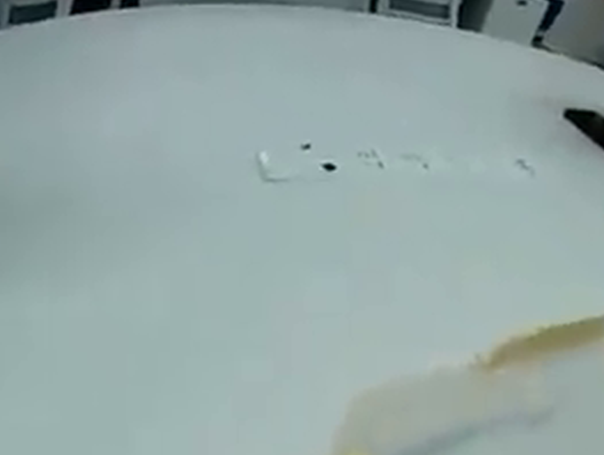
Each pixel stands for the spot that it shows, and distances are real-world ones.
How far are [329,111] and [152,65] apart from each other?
0.238 metres

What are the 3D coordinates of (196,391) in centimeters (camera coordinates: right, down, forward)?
(-5.3, 7.4, 22.1)

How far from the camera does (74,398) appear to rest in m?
0.211

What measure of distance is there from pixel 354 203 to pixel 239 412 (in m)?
0.188

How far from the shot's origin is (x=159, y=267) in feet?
0.937

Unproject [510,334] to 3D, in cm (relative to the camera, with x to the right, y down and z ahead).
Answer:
(12.5, 6.3, 26.9)

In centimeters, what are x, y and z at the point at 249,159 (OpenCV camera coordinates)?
(-4.4, -5.5, 38.9)

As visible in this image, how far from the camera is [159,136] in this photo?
412mm

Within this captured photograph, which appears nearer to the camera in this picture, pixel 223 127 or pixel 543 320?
pixel 543 320

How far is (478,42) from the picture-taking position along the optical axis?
0.889 metres

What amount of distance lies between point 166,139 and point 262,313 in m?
0.214

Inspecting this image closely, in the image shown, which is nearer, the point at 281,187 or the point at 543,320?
the point at 543,320

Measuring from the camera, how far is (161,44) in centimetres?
61.8

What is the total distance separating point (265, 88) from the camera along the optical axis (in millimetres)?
514

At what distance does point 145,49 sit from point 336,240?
448 mm

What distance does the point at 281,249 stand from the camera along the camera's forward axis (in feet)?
1.009

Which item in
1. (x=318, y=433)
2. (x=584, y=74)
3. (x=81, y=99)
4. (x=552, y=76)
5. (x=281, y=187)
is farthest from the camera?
(x=584, y=74)

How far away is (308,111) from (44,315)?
31.4 cm

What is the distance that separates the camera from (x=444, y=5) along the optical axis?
2.864 metres

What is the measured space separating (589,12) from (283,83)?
1167mm

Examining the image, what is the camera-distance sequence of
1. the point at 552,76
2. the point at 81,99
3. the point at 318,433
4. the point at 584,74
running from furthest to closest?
the point at 584,74
the point at 552,76
the point at 81,99
the point at 318,433

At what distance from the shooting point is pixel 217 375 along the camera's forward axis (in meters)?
0.229

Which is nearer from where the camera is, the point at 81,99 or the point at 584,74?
the point at 81,99
